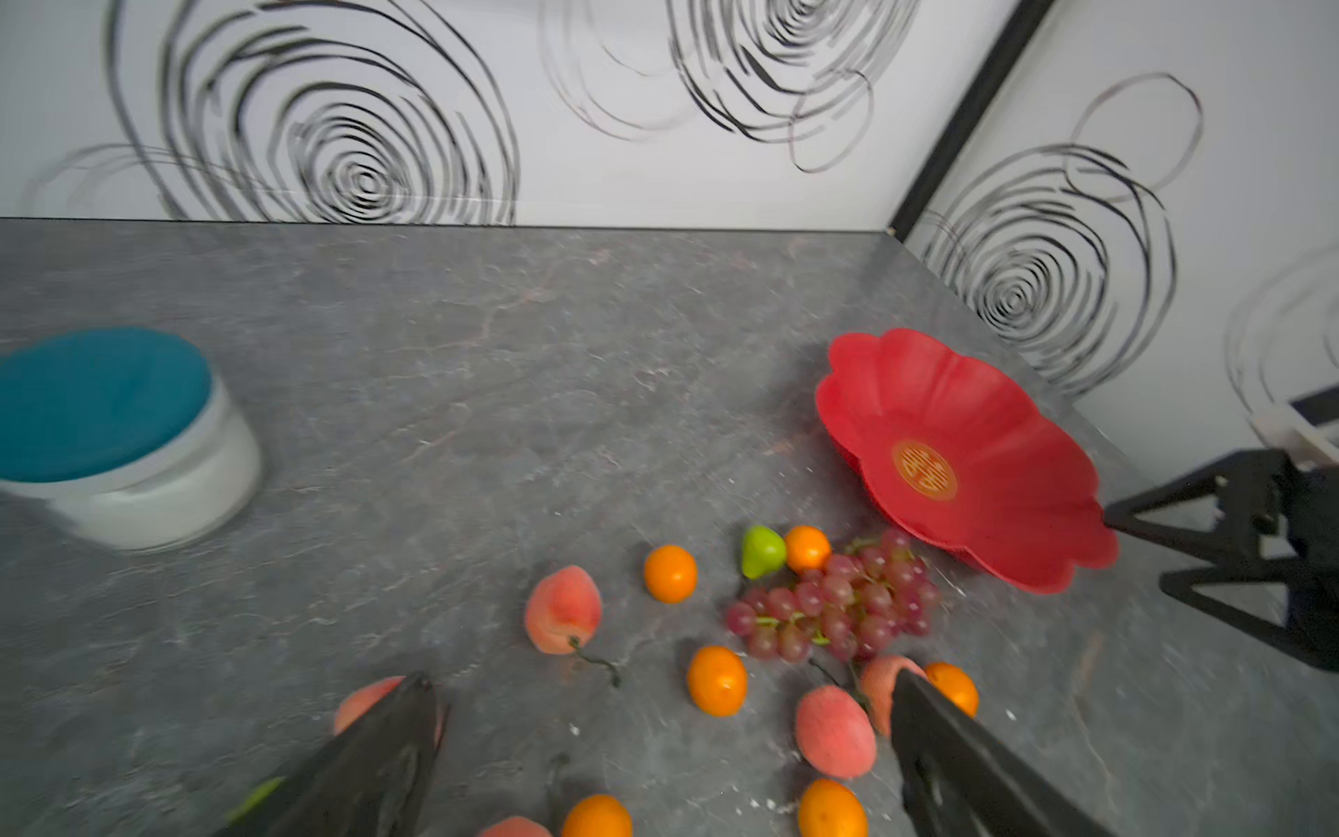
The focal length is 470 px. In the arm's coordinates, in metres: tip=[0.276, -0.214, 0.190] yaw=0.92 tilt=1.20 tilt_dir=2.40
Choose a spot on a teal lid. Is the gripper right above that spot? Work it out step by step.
Teal lid: at (123, 441)
Going straight down, the gripper lands at: (571, 799)
Gap right in the picture ≈ -0.217 m
Gap up in the picture ≈ 0.110 m
Picture right, in the arm's axes = (cos(yaw), sin(yaw)) = (cos(0.92), sin(0.92)) = (0.606, 0.796)
Picture up, in the arm's axes = (-sin(yaw), cos(yaw)) = (-0.796, 0.606)
Move = gap right × picture right + gap up × picture up = -0.217 × (0.606, 0.796) + 0.110 × (-0.796, 0.606) = (-0.219, -0.106) m
New position = tip + move = (0.276, -0.214) + (-0.219, -0.106) = (0.057, -0.320) m
Distance to move = √((-0.219)² + (-0.106)²) = 0.243 m
Lined up (within 0.02 m)? 0.243 ≥ 0.02, so no
